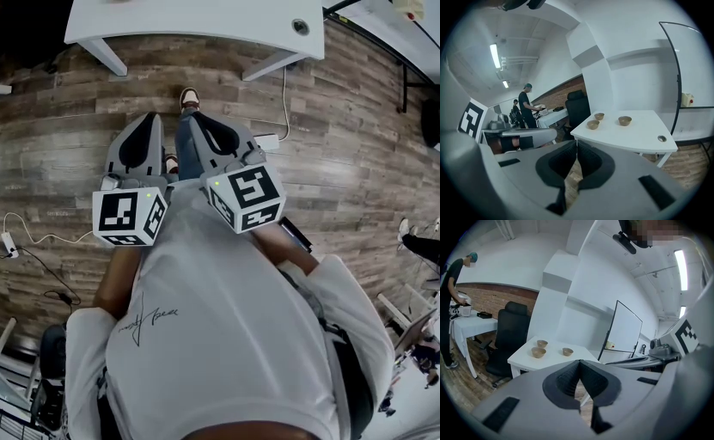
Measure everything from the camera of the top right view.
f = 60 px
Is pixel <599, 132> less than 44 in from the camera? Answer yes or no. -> yes
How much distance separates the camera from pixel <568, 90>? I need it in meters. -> approximately 1.584 m
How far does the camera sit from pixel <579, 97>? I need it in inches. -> approximately 49.2 in
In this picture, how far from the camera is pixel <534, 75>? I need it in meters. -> approximately 2.412 m
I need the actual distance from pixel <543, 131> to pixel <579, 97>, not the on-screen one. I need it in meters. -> approximately 1.180 m
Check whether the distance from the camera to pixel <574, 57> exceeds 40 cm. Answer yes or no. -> yes
